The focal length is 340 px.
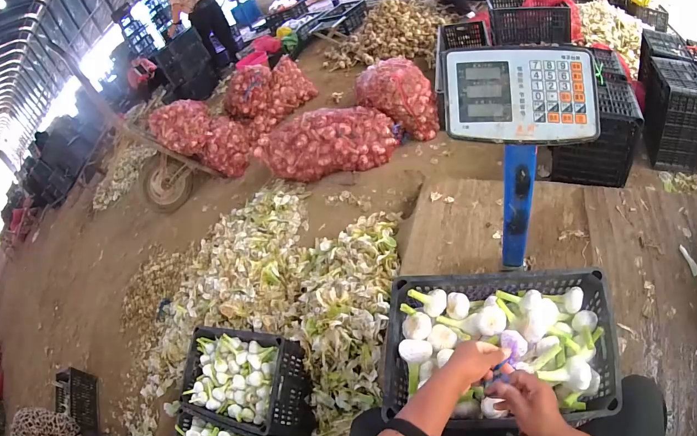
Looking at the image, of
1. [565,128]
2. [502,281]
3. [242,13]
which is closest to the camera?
[565,128]

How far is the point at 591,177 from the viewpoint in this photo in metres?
1.007

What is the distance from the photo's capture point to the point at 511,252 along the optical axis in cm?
76.3

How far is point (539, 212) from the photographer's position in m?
1.030

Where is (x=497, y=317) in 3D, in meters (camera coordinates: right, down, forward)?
(0.284, 0.192, 0.592)

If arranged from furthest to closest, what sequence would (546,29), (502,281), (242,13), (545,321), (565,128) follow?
(242,13) → (546,29) → (502,281) → (545,321) → (565,128)

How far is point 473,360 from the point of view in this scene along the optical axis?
458 millimetres

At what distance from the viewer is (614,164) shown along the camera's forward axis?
910 millimetres

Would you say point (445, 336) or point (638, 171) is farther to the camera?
point (638, 171)

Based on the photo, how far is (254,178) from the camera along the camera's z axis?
75.56 inches

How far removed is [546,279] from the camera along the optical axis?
1.967ft

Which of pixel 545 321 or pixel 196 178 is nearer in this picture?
pixel 545 321

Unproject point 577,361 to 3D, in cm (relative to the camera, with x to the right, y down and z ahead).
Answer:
(40.4, 25.8, 46.9)

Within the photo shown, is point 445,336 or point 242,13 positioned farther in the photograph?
point 242,13

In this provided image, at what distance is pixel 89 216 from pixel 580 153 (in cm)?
400.7

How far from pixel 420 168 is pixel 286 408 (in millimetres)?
1096

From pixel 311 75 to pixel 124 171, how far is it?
210.3 centimetres

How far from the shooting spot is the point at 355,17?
2.859m

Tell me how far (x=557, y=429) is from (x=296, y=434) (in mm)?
810

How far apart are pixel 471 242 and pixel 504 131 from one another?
2.109 ft

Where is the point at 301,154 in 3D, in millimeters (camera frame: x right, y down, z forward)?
(-220, -293, 1546)

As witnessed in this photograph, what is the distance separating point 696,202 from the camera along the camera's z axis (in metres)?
0.819

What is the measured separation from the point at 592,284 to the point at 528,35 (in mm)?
1637
